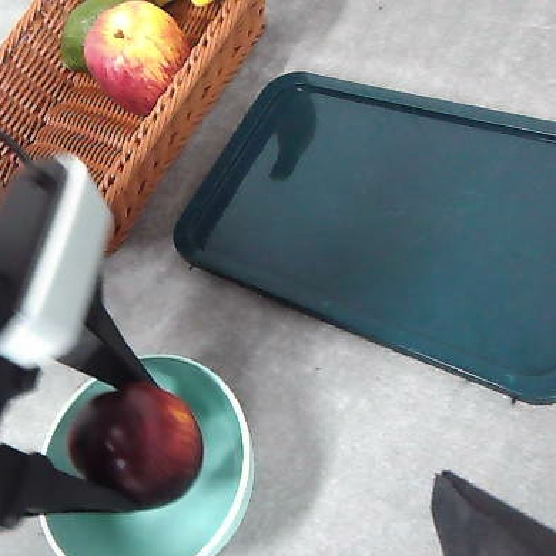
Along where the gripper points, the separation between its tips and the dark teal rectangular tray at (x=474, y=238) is 0.259 metres.
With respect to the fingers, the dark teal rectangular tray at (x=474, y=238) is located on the right.
